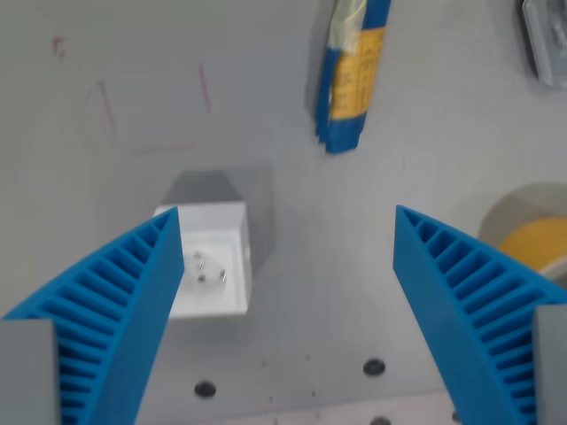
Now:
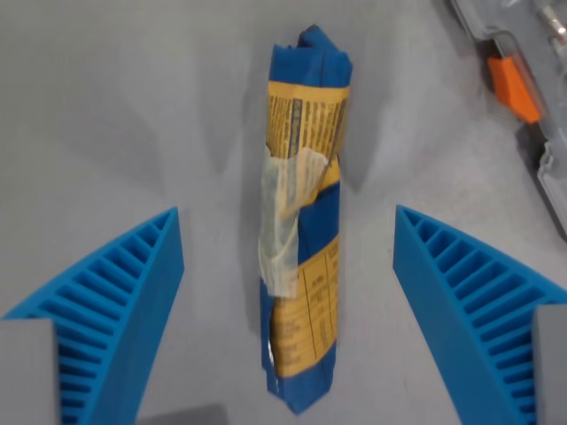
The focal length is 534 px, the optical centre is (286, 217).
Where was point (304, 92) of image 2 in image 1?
out of view
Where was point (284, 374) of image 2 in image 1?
[334, 116]
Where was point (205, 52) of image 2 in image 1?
out of view
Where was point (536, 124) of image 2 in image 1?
out of view
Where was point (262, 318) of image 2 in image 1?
[324, 76]
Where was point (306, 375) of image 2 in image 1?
[347, 123]
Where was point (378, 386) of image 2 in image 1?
[385, 167]
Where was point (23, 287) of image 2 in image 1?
[152, 38]
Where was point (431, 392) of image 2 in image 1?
[421, 178]
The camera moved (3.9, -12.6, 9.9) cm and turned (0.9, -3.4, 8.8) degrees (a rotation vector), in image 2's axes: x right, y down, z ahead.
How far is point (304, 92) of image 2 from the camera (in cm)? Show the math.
In image 1: out of view, so can't triangulate
Depth by eye: about 17.6 cm
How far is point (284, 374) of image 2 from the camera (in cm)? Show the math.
In image 1: (334, 116)
Lens distortion: small
With the camera's turn undone = (334, 116) rotated by (-0.9, 3.4, -8.8) degrees = (350, 115)
Disparity in y = 115 - 374 = -259 px
Pixels from centre = 115 - 217 = -102 px
Depth = (focal length * move down - pixels from centre * move ahead) / disparity = (534 * (-12.6) - (-102) * 9.9) / (-259) = (-6728.4 - (-1009.8)) / (-259) = -5718.6 / (-259) = 22.1 cm
